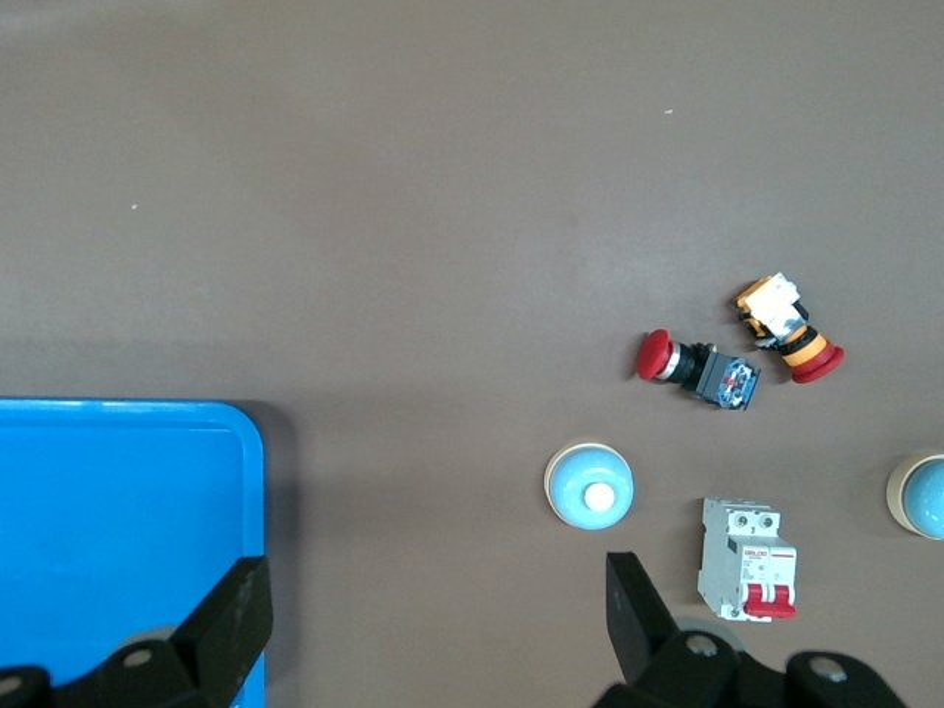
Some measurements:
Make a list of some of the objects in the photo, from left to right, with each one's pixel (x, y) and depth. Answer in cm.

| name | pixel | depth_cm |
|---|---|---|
| blue plastic tray | [117, 518] | 42.8 |
| blue round cap | [589, 484] | 39.3 |
| red emergency stop button | [654, 356] | 40.1 |
| white circuit breaker | [747, 573] | 36.9 |
| red emergency stop button | [781, 608] | 36.4 |

